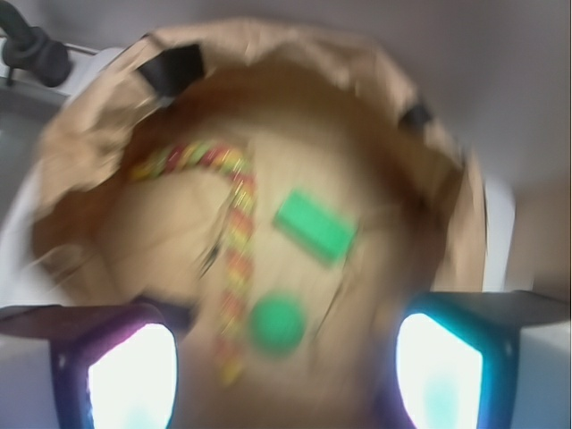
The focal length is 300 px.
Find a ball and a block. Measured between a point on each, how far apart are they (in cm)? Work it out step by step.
Ball: at (274, 325), depth ≈ 21.9 cm
Block: at (313, 227), depth ≈ 23.3 cm
Gap in the image plane ≈ 7.9 cm
Depth gap = 23.3 − 21.9 = 1.4 cm
Total distance = √(gap in the image plane² + depth gap²) = √(7.9² + 1.4²) = 8.0 cm
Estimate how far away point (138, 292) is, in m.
0.219
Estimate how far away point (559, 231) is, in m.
0.204
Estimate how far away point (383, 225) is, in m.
0.240
